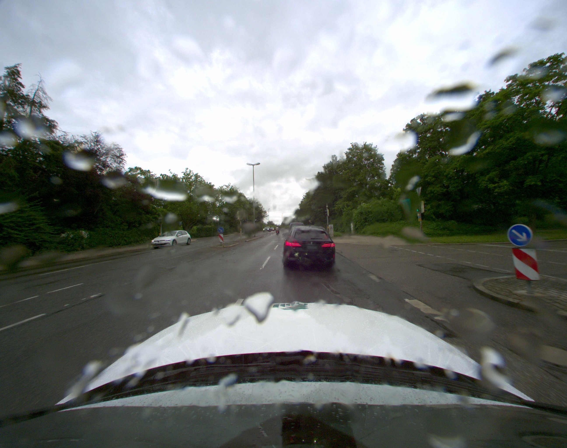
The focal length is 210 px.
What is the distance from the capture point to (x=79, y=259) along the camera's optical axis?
1244 cm

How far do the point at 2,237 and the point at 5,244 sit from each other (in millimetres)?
347

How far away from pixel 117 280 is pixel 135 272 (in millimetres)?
1132

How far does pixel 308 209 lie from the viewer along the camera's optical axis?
4451 centimetres

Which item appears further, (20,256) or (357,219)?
(357,219)

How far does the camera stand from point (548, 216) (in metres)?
25.3

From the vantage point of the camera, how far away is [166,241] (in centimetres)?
1800

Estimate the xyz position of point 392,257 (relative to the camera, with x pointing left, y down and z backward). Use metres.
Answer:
(-4.72, 1.54, -9.48)

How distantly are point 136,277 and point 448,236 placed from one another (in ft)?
69.0

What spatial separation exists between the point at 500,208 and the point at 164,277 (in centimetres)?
3250

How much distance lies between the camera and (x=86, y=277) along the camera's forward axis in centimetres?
687

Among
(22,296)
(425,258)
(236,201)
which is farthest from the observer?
(236,201)

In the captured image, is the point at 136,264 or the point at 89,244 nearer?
the point at 136,264

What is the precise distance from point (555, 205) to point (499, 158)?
748 inches

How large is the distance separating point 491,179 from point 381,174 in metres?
12.0

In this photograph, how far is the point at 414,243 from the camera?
15102mm

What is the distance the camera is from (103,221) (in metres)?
16.3

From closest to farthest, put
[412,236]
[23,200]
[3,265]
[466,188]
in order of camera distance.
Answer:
1. [3,265]
2. [23,200]
3. [412,236]
4. [466,188]

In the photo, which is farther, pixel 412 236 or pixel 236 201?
pixel 236 201

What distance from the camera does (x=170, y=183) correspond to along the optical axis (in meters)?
50.0

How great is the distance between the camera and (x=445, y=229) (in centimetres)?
2122

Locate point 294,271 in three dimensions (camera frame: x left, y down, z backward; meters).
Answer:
(-0.22, 1.53, -6.73)

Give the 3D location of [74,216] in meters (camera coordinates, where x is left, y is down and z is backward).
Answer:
(15.05, -0.48, -15.01)
